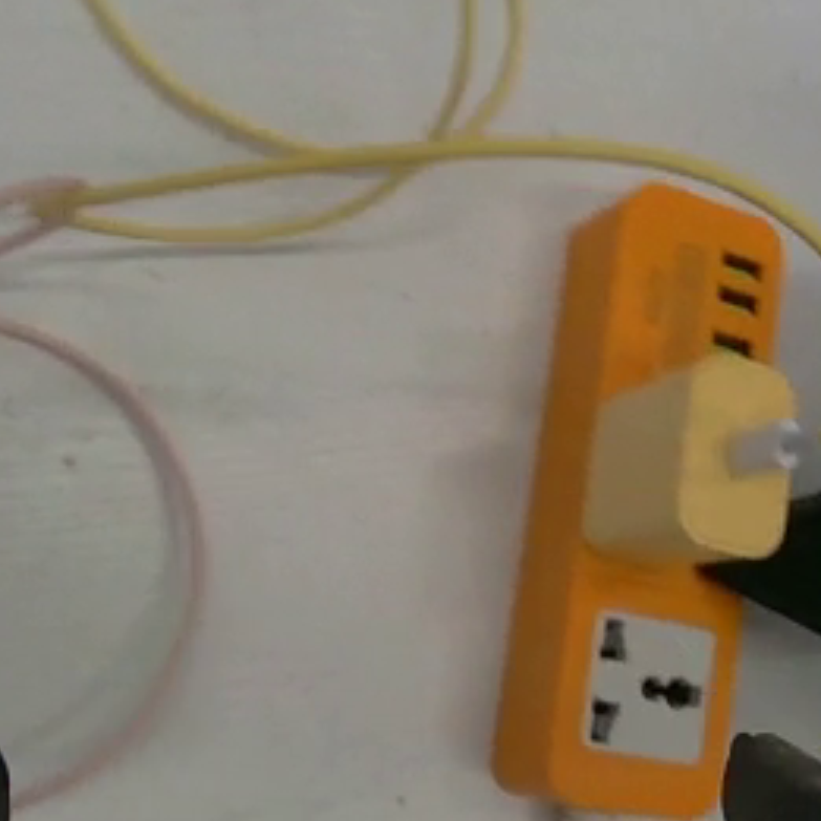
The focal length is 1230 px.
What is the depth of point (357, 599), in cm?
30.3
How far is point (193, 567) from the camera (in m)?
0.289
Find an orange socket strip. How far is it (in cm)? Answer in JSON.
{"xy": [621, 652], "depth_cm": 29.7}
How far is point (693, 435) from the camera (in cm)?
26.0
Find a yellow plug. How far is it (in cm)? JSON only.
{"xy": [699, 448], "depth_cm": 26.0}
